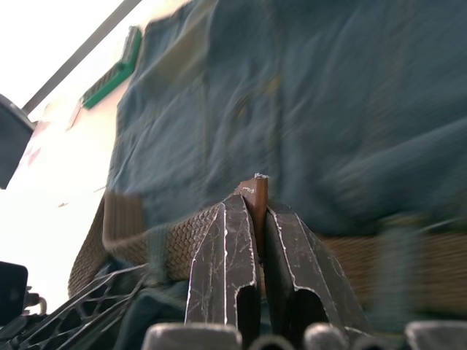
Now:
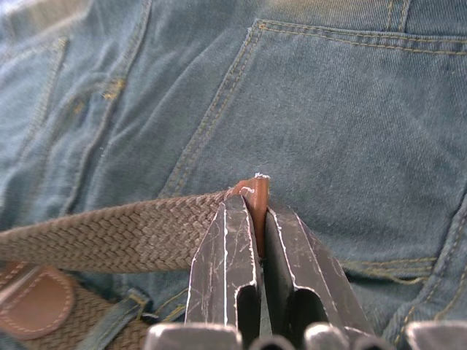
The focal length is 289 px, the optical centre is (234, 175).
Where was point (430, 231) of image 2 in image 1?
out of view
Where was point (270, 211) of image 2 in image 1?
on the gripper
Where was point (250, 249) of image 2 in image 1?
on the gripper
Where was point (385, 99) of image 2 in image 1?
out of view
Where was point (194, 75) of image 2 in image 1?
[354, 41]
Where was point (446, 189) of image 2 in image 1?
out of view
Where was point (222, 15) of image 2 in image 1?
out of view
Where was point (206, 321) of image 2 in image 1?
on the gripper
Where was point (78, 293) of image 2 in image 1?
hidden
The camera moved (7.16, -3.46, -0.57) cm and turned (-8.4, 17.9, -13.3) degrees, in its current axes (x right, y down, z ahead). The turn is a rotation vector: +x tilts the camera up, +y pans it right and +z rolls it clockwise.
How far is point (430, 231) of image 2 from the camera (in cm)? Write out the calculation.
Same point in image 1: out of view, so can't triangulate
Estimated depth ≈ 12.8 cm
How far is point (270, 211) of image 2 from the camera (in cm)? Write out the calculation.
Same point in image 1: it moves with the camera, so can't triangulate
Estimated depth ≈ 8.4 cm
